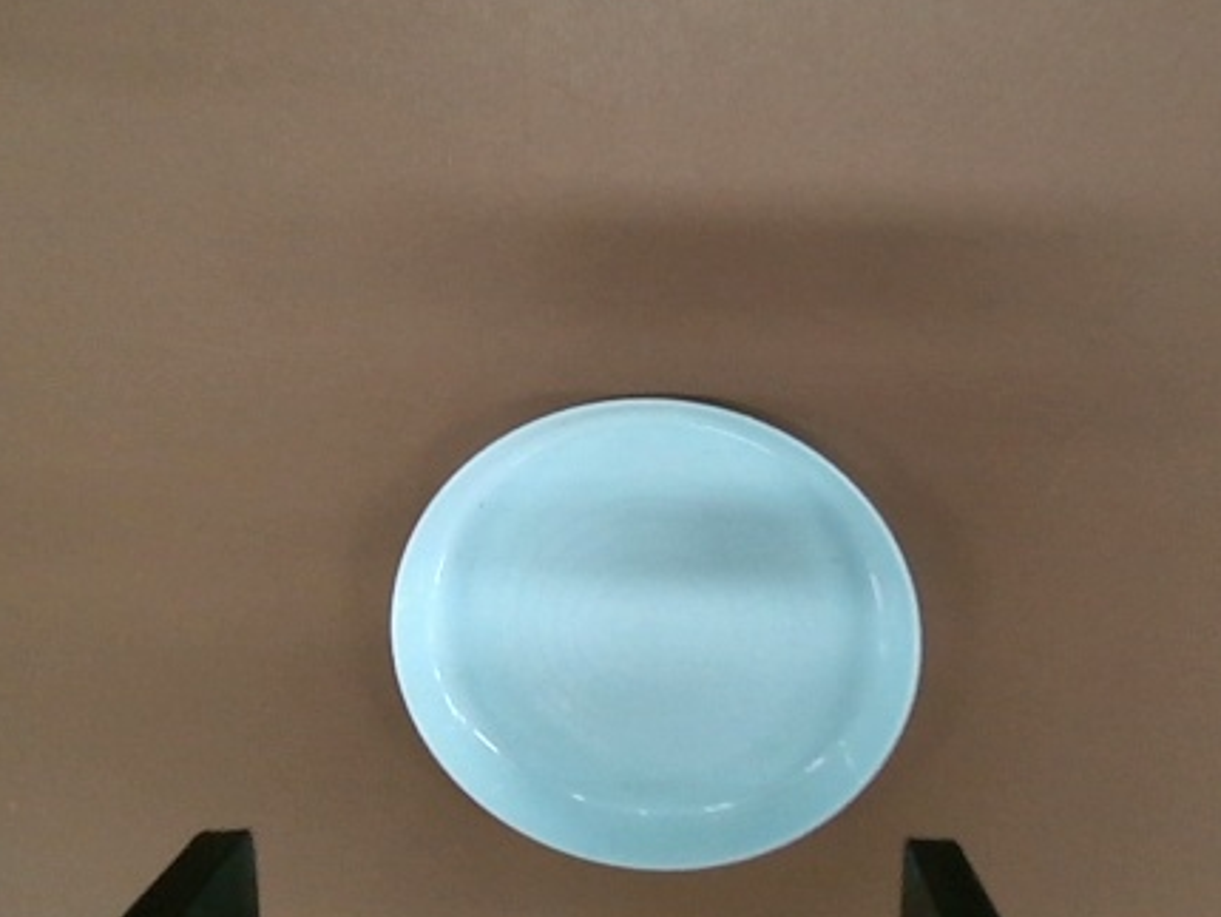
Quick check: width of the plate at [660, 620] (inches)? Number only.
Answer:
7.3
Report the depth value at the plate at [660, 620]. Answer in inches. Number only.
Answer:
15.6
